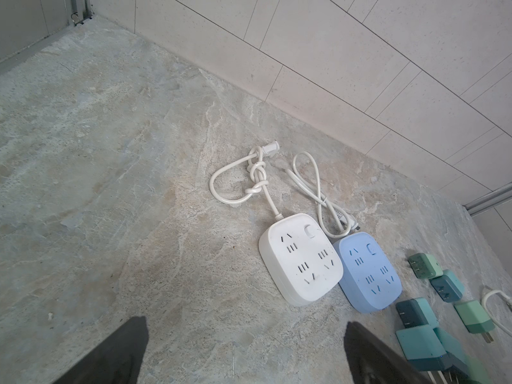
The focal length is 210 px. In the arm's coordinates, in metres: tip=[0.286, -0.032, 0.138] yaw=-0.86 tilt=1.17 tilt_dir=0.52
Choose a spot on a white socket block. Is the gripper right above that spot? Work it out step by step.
White socket block: pixel (296, 250)
Where the gripper would land: (182, 358)
Offset right in the image ≈ 0.116 m
Offset up in the image ≈ 0.105 m
Image right, in the arm's axes = (cos(yaw), sin(yaw)) = (cos(-0.86), sin(-0.86)) = (0.652, -0.758)
Image up, in the arm's axes = (-sin(yaw), cos(yaw)) = (0.758, 0.652)
Move = offset right × image right + offset up × image up = 0.116 × (0.652, -0.758) + 0.105 × (0.758, 0.652) = (0.155, -0.019) m
New position = tip + move = (0.286, -0.032) + (0.155, -0.019) = (0.441, -0.051) m
Length of the move = √(0.155² + (-0.019)²) = 0.156 m
Lined up (within 0.02 m)? 0.156 ≥ 0.02, so no
